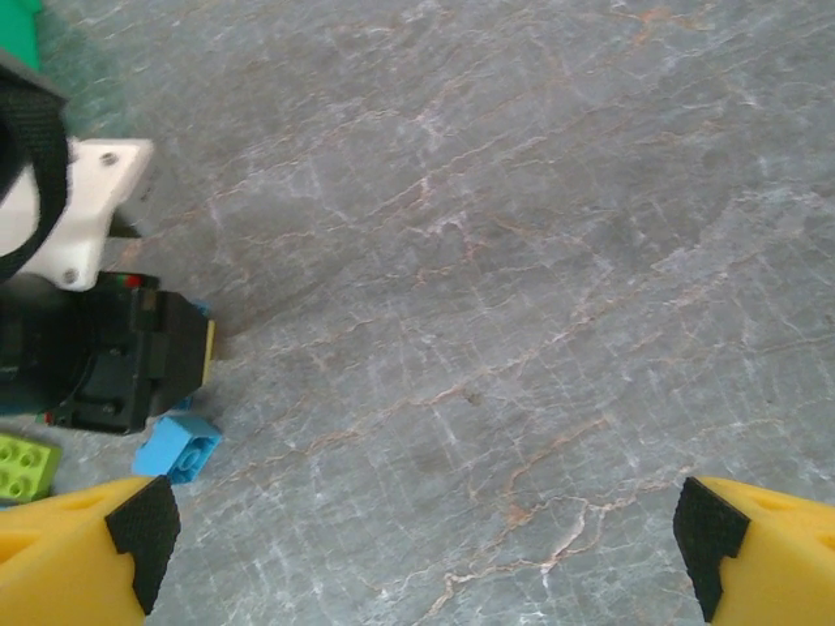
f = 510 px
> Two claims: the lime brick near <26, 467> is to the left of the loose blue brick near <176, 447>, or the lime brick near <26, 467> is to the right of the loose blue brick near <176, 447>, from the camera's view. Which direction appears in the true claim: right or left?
left
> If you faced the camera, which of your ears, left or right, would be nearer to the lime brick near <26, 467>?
right
